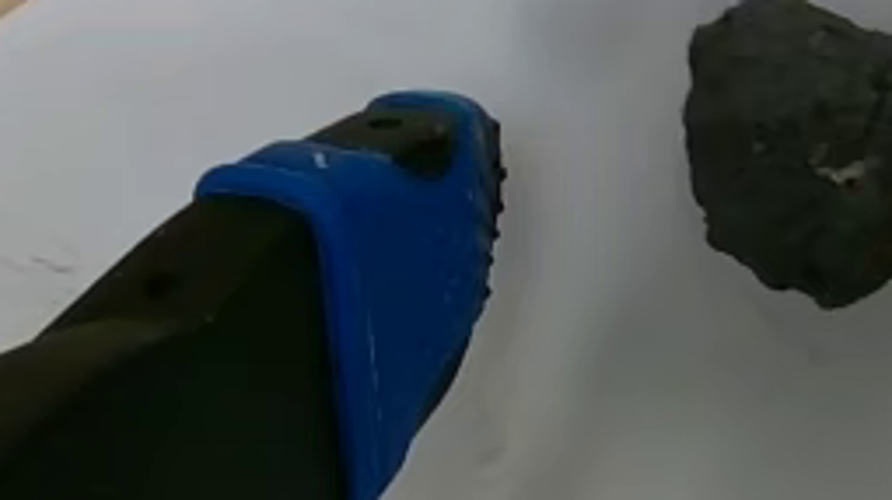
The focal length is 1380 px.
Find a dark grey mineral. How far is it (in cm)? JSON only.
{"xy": [837, 131], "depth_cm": 10.7}
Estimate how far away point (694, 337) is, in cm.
13.5
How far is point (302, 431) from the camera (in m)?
0.105
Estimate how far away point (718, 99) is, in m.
0.108
